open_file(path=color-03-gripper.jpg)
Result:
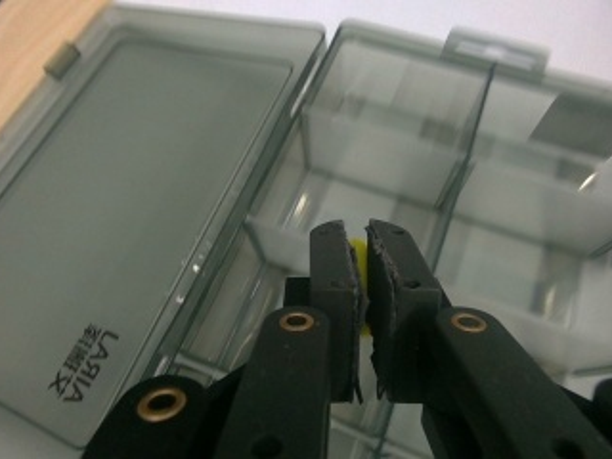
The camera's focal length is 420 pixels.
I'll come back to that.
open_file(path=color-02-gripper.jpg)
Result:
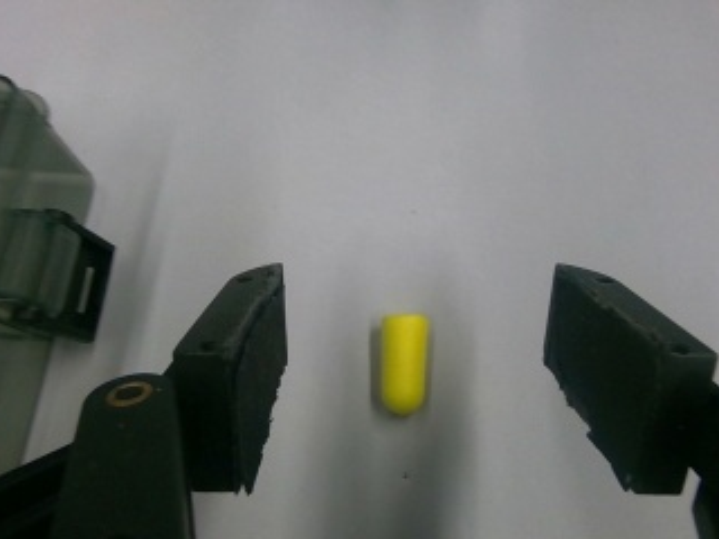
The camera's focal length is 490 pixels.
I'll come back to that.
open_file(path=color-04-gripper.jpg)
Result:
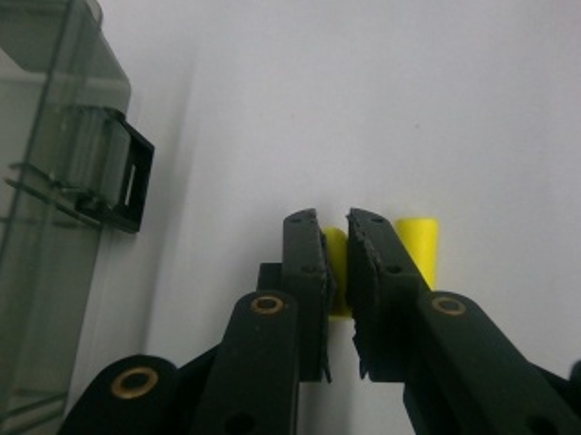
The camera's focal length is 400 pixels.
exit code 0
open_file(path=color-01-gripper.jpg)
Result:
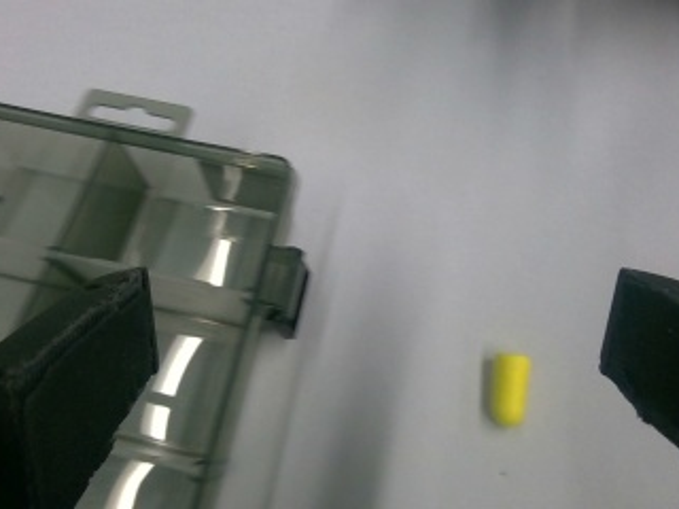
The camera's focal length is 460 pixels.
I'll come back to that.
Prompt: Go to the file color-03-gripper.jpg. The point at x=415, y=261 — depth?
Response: 3.5 inches

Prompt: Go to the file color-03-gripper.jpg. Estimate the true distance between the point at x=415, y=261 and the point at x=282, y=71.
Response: 5.8 inches

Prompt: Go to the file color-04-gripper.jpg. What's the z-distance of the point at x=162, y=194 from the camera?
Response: 4.9 inches

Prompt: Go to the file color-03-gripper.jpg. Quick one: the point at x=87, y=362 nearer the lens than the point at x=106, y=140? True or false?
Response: true

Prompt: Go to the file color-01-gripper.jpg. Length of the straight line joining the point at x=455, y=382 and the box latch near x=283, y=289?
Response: 3.0 inches

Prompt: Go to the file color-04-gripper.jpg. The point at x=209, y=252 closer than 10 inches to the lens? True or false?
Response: true

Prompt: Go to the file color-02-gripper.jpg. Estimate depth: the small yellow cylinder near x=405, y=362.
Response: 4.9 inches

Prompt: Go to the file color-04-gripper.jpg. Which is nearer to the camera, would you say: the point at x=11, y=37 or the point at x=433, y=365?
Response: the point at x=433, y=365

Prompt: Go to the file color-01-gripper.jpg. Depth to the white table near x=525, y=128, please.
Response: 8.7 inches

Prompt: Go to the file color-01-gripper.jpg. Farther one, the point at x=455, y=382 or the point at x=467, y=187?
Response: the point at x=467, y=187

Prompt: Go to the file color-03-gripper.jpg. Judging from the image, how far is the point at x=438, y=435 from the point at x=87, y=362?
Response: 5.1 inches

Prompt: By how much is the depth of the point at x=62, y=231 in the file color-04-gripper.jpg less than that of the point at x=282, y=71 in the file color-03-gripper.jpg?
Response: 4.4 inches

